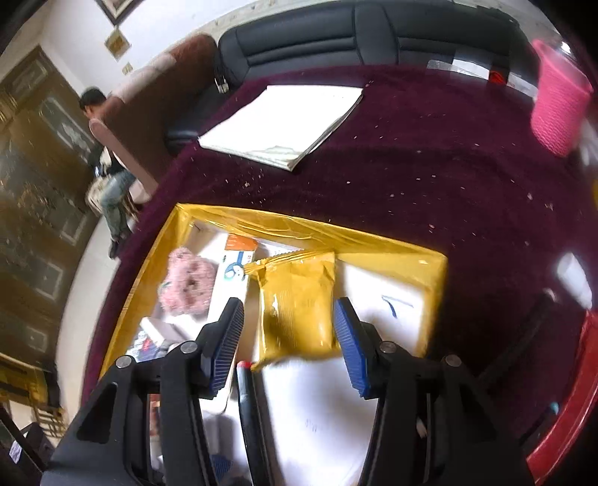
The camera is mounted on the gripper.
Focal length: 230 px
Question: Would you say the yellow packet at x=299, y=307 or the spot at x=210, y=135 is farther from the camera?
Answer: spot at x=210, y=135

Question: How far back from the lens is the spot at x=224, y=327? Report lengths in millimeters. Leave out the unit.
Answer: 88

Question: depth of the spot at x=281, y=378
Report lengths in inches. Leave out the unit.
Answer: 5.4

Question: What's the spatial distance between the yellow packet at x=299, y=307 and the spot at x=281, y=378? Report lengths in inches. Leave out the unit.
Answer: 2.1

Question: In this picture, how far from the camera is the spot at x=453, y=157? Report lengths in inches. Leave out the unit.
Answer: 6.5

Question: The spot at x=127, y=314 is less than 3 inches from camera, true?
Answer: no

